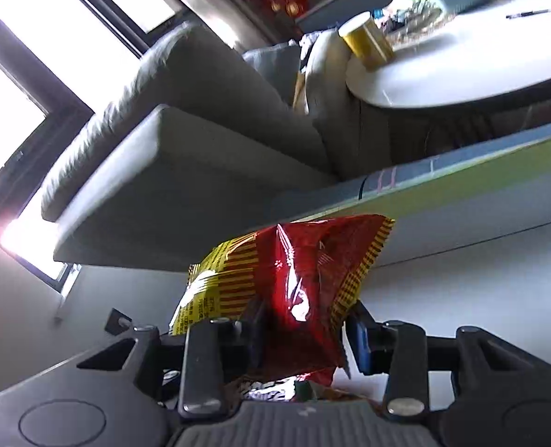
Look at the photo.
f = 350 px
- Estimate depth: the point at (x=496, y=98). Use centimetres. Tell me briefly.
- In camera coordinates, the point at (x=496, y=98) has a depth of 39.5 centimetres.
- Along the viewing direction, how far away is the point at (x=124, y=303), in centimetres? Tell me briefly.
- The range from the camera to the point at (x=124, y=303) is 109.0 centimetres.
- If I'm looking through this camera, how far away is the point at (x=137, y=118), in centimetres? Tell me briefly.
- From the lens, the point at (x=137, y=118) is about 45.8 centimetres away.
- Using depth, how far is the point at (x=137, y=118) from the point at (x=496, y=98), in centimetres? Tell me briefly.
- The straight-line distance between the point at (x=137, y=118) and the point at (x=496, y=98) is 51.8 centimetres.
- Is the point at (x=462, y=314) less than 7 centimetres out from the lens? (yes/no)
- no
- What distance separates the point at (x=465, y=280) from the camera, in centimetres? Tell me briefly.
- The estimated depth of the point at (x=465, y=280) from the camera is 18.6 centimetres.
